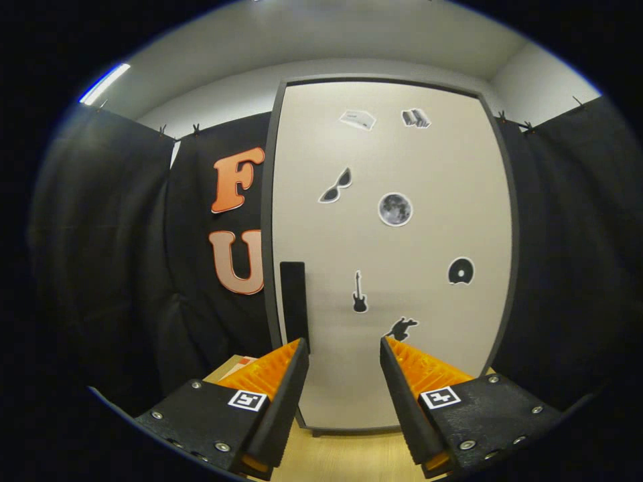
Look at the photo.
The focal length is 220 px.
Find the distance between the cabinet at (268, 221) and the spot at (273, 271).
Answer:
Around 0.077 metres.
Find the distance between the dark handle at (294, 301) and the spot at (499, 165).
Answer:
Around 0.389 metres.
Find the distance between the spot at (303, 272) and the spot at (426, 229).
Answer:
Around 0.172 metres.
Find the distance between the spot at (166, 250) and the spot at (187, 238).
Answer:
Around 0.172 metres.
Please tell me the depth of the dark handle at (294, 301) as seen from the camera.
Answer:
Around 0.274 metres.
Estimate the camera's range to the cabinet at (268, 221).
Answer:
Around 0.289 metres.
